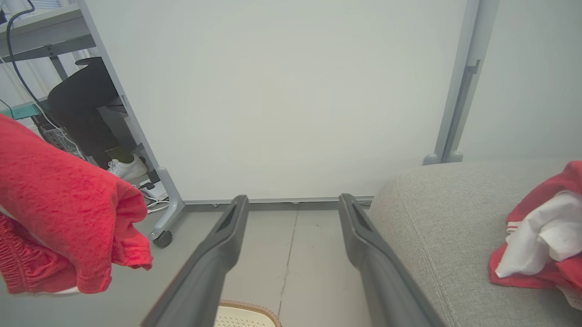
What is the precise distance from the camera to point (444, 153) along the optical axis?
0.71 metres

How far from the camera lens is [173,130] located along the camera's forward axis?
75.1cm

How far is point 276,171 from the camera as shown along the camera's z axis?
805 millimetres

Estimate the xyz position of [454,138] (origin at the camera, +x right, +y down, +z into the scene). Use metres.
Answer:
(0.503, -0.136, 0.679)

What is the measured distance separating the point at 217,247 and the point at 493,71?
2.644ft

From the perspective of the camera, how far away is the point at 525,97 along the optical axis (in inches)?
23.16

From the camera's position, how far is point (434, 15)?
51.4 cm

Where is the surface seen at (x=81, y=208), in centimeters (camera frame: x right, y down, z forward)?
(-17.5, 2.1, 18.1)

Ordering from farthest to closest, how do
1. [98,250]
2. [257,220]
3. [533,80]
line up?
1. [257,220]
2. [533,80]
3. [98,250]

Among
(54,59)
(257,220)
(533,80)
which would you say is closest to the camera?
(533,80)

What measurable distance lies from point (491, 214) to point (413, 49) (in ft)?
1.52

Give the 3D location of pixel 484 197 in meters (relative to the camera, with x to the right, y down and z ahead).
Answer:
(0.294, 0.023, 0.331)

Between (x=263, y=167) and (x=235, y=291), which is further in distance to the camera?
(x=263, y=167)

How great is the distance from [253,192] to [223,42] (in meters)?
0.50

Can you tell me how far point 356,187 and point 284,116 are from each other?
0.36m

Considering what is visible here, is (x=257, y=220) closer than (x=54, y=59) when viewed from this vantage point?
Yes

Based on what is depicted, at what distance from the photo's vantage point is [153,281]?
713mm

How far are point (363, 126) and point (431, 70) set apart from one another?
0.22m

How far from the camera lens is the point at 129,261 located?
216 millimetres

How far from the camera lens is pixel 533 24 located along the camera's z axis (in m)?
0.49

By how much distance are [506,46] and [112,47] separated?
1.06m

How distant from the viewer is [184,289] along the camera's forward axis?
0.06 metres

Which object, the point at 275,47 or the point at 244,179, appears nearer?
the point at 275,47
